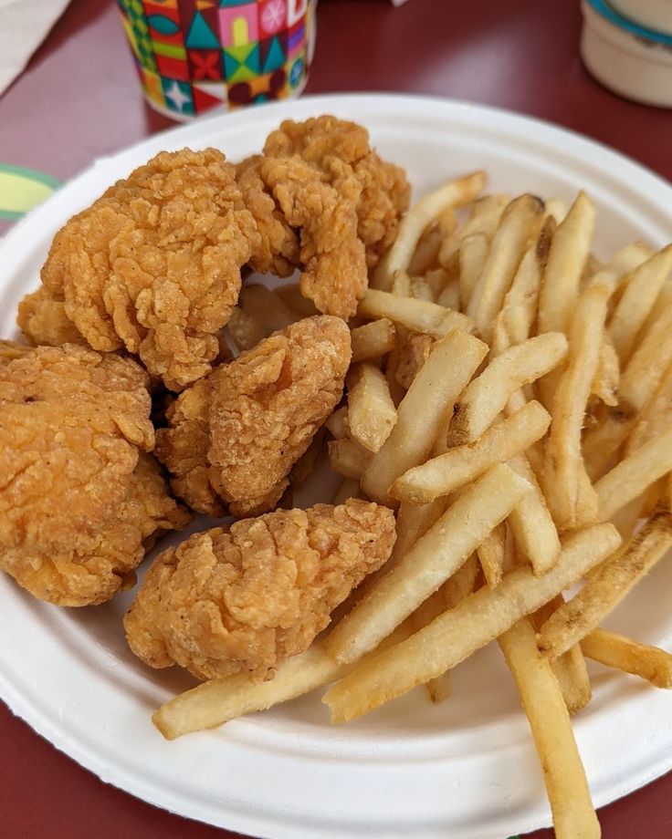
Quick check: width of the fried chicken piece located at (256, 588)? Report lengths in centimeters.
Somewhere near 3.8 cm.
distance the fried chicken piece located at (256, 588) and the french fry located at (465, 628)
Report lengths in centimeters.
Estimated: 5.7 cm.
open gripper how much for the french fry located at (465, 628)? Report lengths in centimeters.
It measures about 1.2 cm.
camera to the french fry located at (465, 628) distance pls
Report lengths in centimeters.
Roughly 29.6 cm.
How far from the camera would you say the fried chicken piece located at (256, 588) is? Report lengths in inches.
It's 11.3 in away.
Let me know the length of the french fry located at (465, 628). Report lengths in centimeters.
Around 8.9 cm long.
